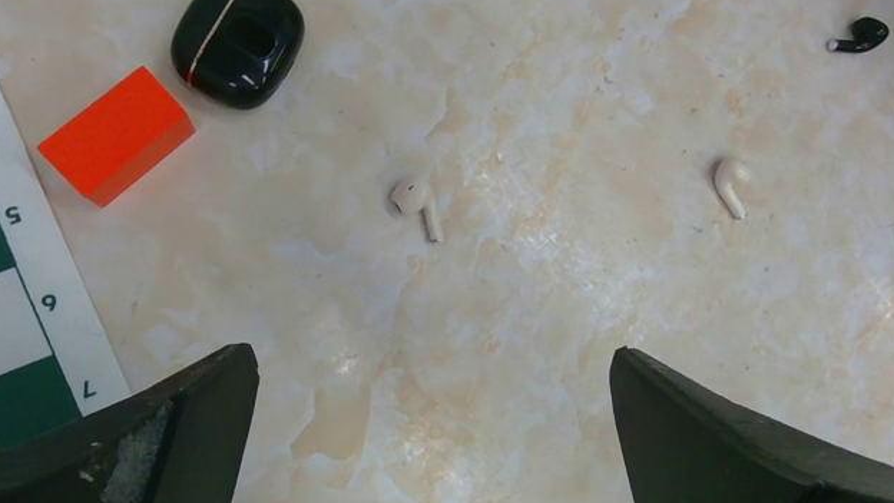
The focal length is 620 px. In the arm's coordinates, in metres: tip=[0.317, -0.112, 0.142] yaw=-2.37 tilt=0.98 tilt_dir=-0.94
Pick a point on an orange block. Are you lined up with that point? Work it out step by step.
Orange block: pixel (133, 126)
Where the gripper would land if lowered vertically: (372, 355)
Error right in the image ≈ -0.094 m
Error up in the image ≈ 0.087 m
Image right, in the arm's axes = (cos(yaw), sin(yaw)) = (cos(-2.37), sin(-2.37)) = (-0.717, -0.697)
Image up, in the arm's axes = (-sin(yaw), cos(yaw)) = (0.697, -0.717)
Move = error right × image right + error up × image up = -0.094 × (-0.717, -0.697) + 0.087 × (0.697, -0.717) = (0.128, 0.003) m
Target = tip + move = (0.317, -0.112) + (0.128, 0.003) = (0.445, -0.109) m
Distance to move = √(0.128² + 0.003²) = 0.128 m
Lined up (within 0.02 m)? 0.128 ≥ 0.02, so no
